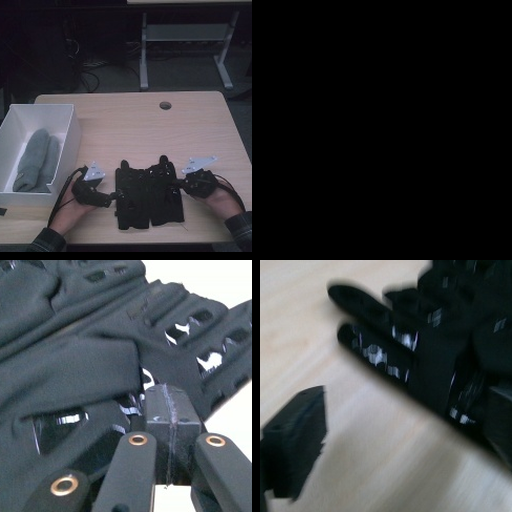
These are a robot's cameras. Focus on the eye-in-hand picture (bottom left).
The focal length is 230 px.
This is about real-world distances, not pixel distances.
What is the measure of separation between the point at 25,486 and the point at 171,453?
60 mm

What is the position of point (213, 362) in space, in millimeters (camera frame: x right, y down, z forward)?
(46, -12, 116)

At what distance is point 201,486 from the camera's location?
0.065m

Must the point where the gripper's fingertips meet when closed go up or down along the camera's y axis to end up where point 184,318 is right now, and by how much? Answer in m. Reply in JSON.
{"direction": "up", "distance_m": 0.047}

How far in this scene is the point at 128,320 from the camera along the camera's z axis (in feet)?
0.449

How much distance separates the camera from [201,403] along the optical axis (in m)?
0.108

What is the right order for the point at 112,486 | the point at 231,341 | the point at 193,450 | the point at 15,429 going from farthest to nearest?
the point at 231,341 > the point at 15,429 > the point at 193,450 > the point at 112,486

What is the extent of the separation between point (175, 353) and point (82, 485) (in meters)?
0.086

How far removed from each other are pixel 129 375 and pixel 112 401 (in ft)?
0.053

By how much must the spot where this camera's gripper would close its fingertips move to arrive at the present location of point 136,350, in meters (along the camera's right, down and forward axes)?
(-0.010, -0.026, 0.012)

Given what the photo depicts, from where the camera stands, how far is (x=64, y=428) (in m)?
0.099

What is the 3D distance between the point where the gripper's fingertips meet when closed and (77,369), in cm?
4.2

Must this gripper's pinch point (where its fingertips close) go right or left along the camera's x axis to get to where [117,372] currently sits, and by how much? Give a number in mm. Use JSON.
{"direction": "left", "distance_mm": 20}

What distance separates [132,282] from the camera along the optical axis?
0.163m

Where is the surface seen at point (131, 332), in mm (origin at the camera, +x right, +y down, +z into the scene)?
(3, -30, 130)

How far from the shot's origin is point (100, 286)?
158mm

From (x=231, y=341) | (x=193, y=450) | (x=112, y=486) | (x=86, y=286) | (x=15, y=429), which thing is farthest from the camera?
(x=86, y=286)

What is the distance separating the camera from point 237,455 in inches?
2.30

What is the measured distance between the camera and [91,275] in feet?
0.536

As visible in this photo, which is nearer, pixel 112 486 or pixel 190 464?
pixel 112 486

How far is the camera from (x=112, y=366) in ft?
0.375

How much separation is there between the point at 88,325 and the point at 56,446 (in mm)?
77

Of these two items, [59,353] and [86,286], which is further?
[86,286]

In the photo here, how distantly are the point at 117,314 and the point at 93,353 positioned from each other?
0.037 metres

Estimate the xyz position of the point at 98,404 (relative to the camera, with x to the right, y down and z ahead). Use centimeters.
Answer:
(-1.2, 0.8, 10.3)

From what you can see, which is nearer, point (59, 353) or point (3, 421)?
point (3, 421)

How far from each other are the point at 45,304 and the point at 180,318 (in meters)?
0.088
